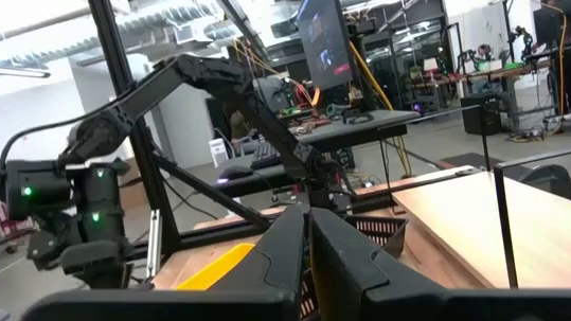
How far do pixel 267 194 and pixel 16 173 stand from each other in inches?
29.15

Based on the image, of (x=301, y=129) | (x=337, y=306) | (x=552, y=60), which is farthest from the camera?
(x=552, y=60)

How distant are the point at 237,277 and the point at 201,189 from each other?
2.515 feet

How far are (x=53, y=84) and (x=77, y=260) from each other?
5008 mm

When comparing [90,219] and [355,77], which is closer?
[90,219]

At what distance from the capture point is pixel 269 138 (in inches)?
27.90

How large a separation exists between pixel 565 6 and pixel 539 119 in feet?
3.902

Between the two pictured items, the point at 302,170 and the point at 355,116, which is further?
the point at 355,116

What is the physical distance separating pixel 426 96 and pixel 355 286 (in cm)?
498.8

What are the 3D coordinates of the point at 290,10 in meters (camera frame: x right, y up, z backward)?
(0.067, 1.954, -4.444)

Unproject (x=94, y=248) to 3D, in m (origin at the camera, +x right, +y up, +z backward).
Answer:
(-0.236, -0.109, -0.417)

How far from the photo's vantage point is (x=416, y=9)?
4.643 meters

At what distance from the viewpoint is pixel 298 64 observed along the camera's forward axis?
4.536 m

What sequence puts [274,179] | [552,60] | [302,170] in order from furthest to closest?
[552,60]
[274,179]
[302,170]

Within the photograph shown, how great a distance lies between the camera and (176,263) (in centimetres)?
73.4

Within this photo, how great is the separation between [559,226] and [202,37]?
4.847 m

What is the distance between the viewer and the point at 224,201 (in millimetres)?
805

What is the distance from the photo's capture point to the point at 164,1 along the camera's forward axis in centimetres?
389.5

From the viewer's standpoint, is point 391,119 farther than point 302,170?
Yes

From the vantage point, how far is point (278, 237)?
80 millimetres

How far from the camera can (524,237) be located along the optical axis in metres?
0.443

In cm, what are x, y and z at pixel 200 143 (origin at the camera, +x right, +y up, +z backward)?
(-119.2, 23.8, -479.9)

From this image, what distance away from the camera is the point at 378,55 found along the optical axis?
185.44 inches
